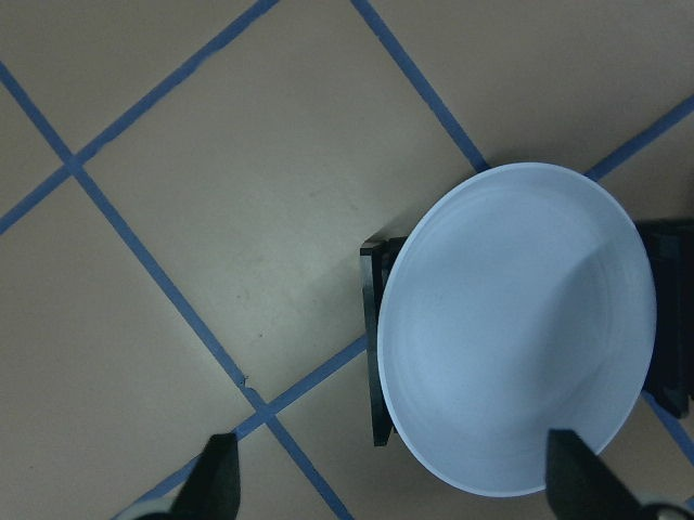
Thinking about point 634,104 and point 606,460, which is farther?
point 606,460

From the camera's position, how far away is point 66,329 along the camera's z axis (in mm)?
385

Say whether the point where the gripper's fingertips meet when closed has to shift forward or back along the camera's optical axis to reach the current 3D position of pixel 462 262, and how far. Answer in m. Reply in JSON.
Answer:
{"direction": "forward", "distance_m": 0.154}

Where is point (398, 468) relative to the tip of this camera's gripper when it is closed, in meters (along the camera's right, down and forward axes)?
(0.024, 0.099, 0.220)

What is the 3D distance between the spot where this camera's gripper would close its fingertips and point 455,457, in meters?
0.170

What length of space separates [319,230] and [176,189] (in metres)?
0.110

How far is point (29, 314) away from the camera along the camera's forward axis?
38.5cm

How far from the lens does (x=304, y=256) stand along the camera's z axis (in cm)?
36.8

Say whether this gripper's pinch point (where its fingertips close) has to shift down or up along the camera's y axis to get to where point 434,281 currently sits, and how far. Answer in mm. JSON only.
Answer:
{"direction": "up", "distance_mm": 46}

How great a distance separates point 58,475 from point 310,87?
35.9cm

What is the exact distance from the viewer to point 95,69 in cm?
36.3

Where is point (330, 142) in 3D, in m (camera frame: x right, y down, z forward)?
(-0.014, -0.086, 0.359)

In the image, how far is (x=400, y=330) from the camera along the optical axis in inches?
11.99

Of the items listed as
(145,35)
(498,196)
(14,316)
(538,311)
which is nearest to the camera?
(498,196)

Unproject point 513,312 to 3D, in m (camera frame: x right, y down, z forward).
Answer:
(0.107, 0.033, 0.329)

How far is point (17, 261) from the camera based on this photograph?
0.382 meters

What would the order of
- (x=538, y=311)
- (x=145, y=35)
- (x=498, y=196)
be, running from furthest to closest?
(x=145, y=35), (x=538, y=311), (x=498, y=196)

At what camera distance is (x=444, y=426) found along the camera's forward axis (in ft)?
1.046

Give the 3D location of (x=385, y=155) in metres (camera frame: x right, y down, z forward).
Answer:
(0.025, -0.076, 0.358)

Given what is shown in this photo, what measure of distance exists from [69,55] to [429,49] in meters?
0.259

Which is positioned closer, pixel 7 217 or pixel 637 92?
pixel 637 92

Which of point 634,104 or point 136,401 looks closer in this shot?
point 634,104

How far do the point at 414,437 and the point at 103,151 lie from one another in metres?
0.296

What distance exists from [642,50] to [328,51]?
0.215 m

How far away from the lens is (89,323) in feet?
1.257

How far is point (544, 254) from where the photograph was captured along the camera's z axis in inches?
12.56

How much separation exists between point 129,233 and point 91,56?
13.0 centimetres
